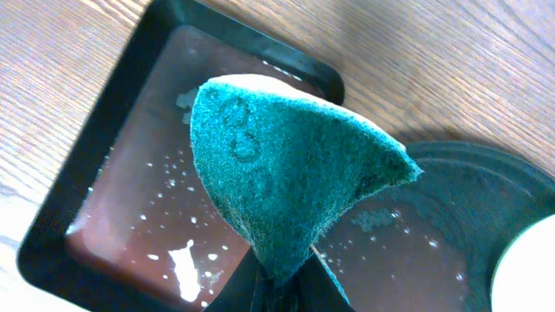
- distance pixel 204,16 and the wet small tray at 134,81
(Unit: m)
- ~0.090m
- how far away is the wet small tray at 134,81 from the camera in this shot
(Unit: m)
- Depth: 0.265m.
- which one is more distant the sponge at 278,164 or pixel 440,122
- I'd go with pixel 440,122.
